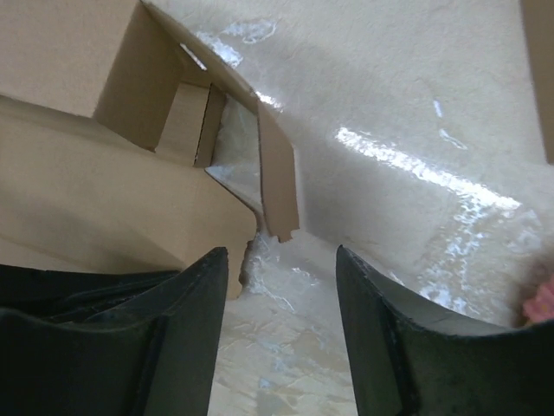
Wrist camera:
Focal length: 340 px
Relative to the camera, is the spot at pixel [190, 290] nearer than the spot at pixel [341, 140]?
yes
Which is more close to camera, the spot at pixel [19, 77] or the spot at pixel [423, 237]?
the spot at pixel [19, 77]
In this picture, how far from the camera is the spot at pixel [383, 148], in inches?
7.7 inches
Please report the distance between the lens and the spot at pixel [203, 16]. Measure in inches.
8.2 inches
